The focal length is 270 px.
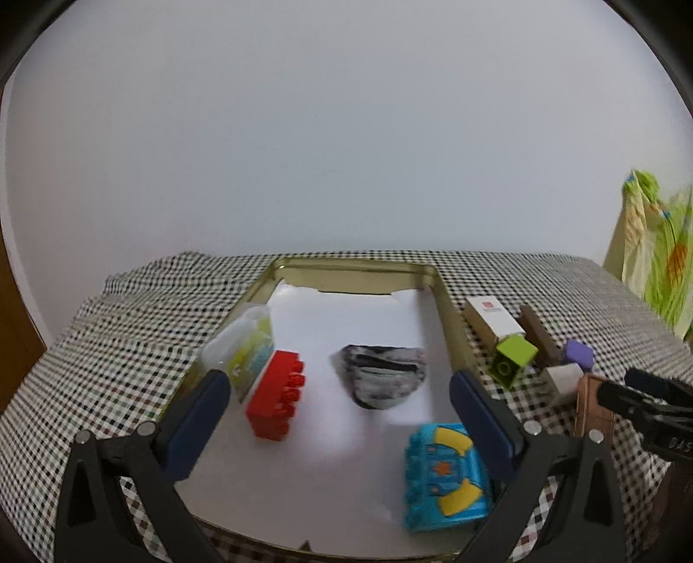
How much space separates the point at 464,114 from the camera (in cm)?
34.3

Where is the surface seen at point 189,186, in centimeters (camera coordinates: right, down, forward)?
(-28.4, -20.7, 41.2)

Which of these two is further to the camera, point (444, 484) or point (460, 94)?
point (460, 94)

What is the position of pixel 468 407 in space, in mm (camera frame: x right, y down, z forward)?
(47, 41, 83)

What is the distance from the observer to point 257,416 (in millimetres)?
145

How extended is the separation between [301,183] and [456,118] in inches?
11.70

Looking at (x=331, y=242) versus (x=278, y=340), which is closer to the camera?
(x=278, y=340)

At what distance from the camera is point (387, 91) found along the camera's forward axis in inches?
13.10

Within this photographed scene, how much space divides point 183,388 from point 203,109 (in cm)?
45.5

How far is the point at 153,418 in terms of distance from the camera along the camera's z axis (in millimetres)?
166

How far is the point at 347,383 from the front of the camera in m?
0.205

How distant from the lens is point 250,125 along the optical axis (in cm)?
36.2

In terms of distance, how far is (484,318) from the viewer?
9.57 inches

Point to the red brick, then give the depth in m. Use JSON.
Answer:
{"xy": [277, 396], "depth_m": 0.157}

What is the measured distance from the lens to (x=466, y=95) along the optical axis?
0.322 meters

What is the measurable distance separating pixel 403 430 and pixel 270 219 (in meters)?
0.410

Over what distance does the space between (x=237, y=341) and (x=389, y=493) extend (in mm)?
142

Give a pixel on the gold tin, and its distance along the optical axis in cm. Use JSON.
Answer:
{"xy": [353, 270], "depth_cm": 31.1}
